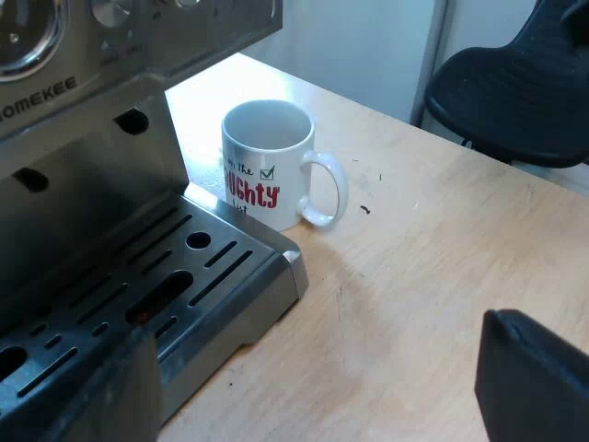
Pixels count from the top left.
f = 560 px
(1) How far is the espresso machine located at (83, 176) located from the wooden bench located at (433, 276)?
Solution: 29.6 cm.
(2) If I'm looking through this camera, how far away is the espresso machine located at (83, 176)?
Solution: 38.1 cm.
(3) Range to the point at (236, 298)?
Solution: 39.0 cm.
